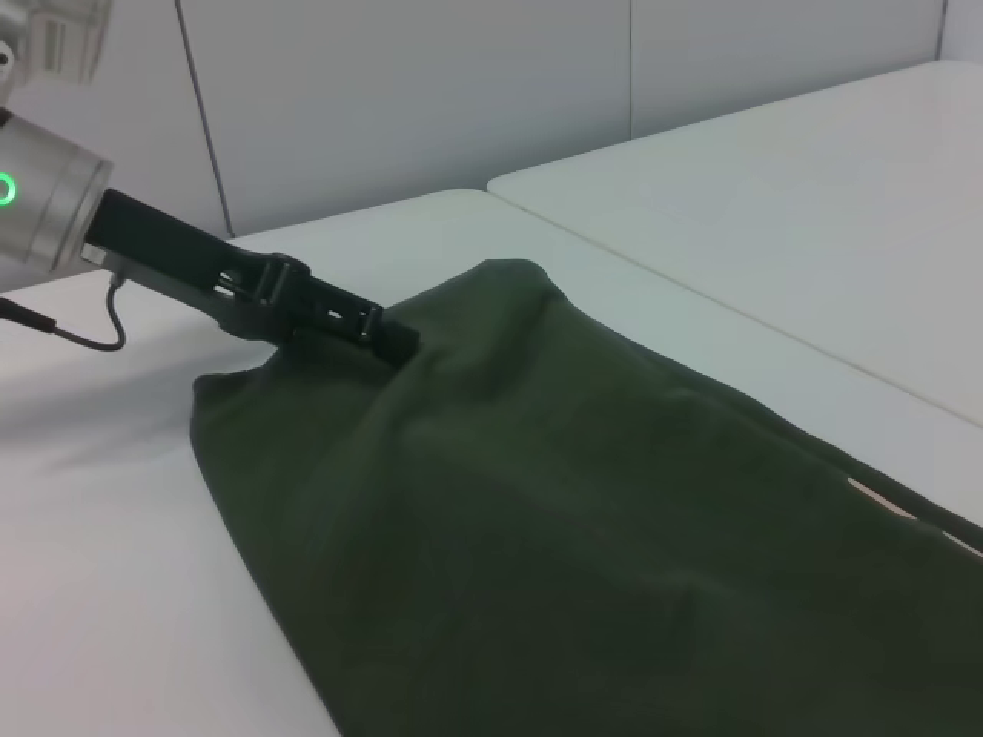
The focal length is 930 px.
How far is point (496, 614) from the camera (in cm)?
32.9
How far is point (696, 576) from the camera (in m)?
0.338
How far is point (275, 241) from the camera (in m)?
0.704
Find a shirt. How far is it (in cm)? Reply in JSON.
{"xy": [584, 508], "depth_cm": 37.7}
